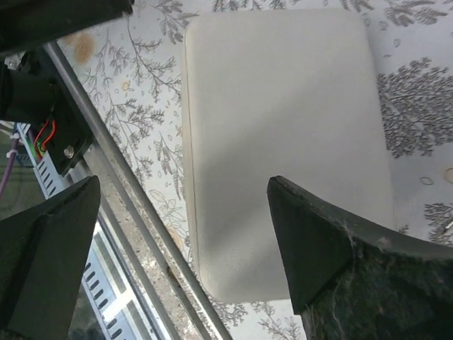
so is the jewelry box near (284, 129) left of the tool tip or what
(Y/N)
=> N
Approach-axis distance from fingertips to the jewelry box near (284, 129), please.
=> 42 millimeters from the fingertips.
